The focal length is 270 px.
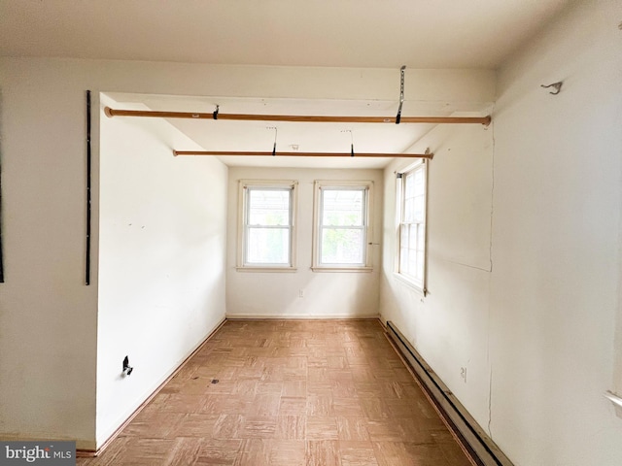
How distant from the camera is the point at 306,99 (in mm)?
1670

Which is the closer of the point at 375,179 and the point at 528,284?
the point at 528,284

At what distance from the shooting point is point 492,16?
1232mm

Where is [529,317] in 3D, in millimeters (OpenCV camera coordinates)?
(1118, 436, 1377)

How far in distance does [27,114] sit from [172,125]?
3.29 ft

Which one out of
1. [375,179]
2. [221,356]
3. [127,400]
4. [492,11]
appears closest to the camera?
[492,11]

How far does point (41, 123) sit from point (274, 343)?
292 cm

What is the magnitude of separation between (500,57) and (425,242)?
156 cm

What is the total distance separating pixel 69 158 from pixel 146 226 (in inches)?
25.8

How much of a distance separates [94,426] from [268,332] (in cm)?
216

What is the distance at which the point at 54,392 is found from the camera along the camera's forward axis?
168cm

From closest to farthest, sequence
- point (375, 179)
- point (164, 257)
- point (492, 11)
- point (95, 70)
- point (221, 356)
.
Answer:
point (492, 11) → point (95, 70) → point (164, 257) → point (221, 356) → point (375, 179)

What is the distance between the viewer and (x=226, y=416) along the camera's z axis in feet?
6.57

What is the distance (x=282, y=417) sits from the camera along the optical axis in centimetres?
200

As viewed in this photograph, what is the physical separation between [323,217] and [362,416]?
279cm

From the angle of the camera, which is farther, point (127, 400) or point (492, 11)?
point (127, 400)

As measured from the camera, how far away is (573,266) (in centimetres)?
113

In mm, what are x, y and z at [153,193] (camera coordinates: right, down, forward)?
(-1310, -326, 2229)

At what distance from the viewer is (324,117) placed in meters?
1.69

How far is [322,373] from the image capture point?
2.64 m

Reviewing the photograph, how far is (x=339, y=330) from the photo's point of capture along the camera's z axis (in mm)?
3793

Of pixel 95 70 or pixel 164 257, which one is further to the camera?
pixel 164 257

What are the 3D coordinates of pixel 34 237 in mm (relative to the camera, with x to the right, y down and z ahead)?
(-1710, 27, 1661)
